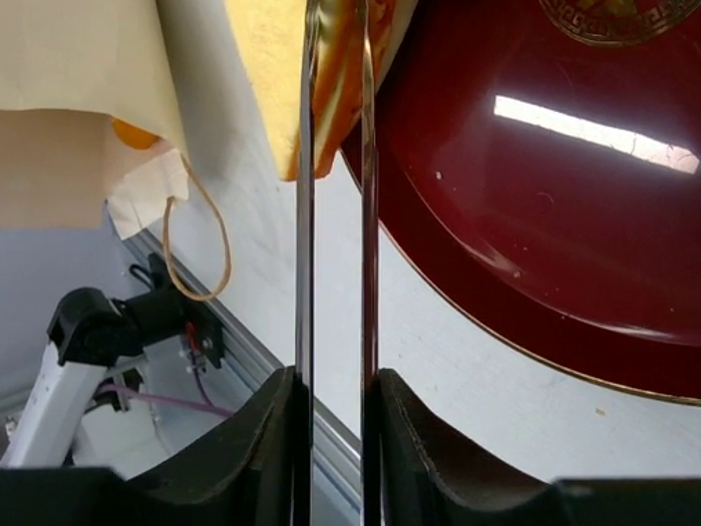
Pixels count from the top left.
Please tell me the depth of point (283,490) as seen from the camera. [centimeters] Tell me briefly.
From the viewpoint of this photo, point (283,490) is 9.8 cm away.

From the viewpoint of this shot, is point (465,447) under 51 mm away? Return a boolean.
False

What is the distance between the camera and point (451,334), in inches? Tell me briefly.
The depth of point (451,334) is 11.7 in.

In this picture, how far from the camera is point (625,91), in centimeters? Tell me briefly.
Along the camera's viewing axis, point (625,91) is 18.4 cm out.

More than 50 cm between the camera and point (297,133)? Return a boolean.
False

